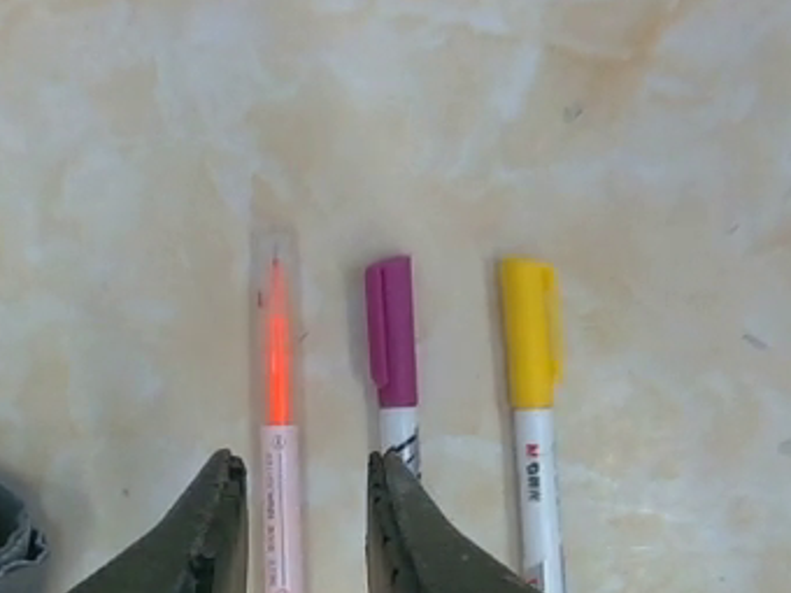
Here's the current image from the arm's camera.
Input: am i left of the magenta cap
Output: Yes
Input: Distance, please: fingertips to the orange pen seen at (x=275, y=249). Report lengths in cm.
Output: About 11 centimetres
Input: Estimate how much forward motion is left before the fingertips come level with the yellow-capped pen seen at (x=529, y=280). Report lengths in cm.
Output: About 9 centimetres
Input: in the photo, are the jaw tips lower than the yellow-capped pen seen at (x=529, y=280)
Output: Yes
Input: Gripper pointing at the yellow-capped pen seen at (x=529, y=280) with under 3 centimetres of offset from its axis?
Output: No
